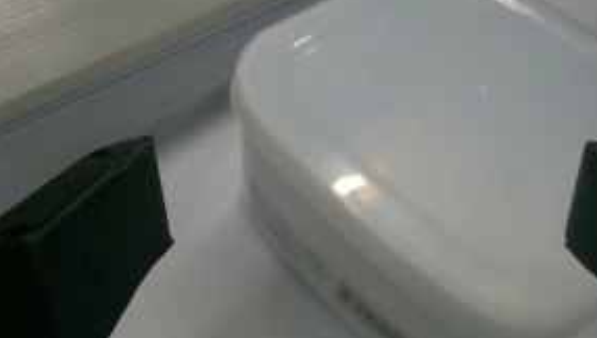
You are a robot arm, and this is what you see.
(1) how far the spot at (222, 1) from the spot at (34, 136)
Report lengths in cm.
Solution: approx. 10 cm
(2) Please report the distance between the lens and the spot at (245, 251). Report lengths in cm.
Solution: approx. 16 cm
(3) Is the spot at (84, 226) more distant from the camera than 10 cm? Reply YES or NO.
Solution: NO
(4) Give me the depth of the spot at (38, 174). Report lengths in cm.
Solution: approx. 17 cm
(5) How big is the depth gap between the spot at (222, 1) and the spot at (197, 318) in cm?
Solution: approx. 7 cm
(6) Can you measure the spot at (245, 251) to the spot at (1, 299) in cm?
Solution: approx. 10 cm
